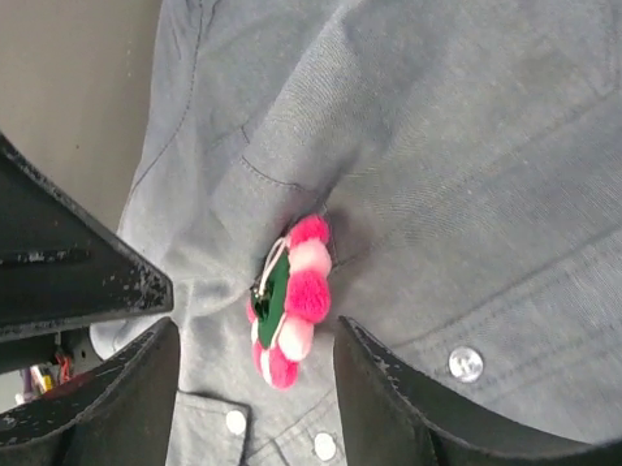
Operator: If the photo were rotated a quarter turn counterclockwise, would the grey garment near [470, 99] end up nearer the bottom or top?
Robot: Top.
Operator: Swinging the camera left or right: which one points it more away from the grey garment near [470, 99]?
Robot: Left.
